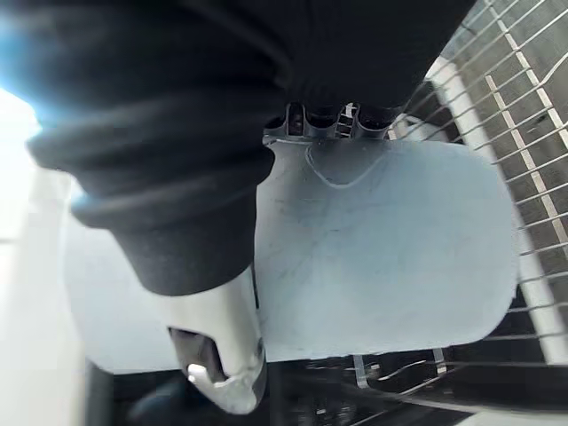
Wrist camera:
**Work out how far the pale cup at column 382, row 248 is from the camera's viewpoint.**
0.09m

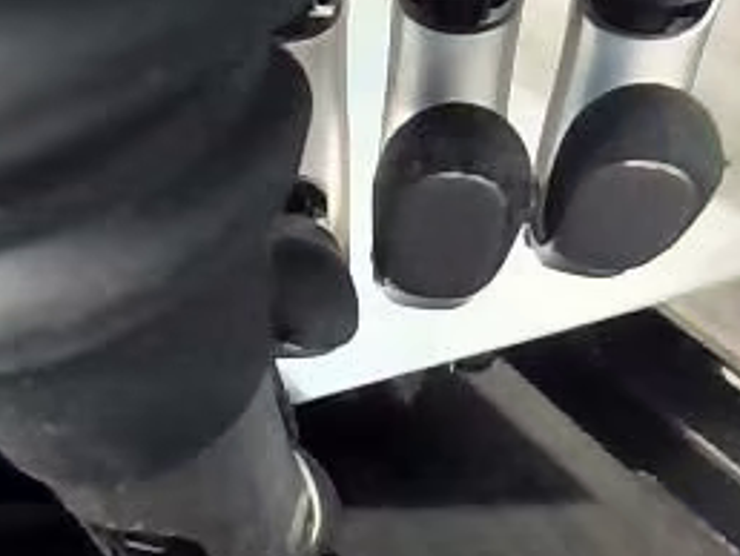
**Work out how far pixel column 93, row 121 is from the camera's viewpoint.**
0.04m

